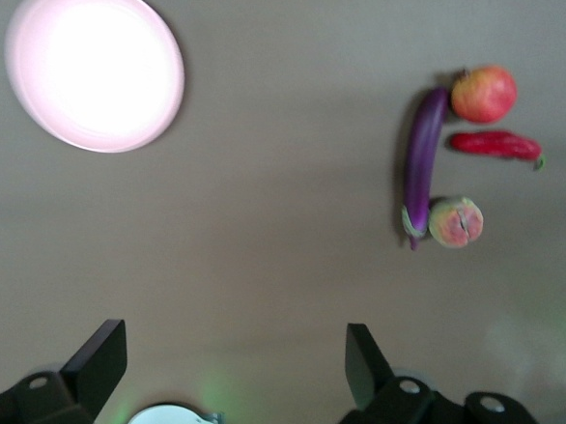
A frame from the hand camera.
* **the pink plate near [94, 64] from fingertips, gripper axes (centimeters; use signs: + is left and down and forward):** +19.9, -21.0, +32.3
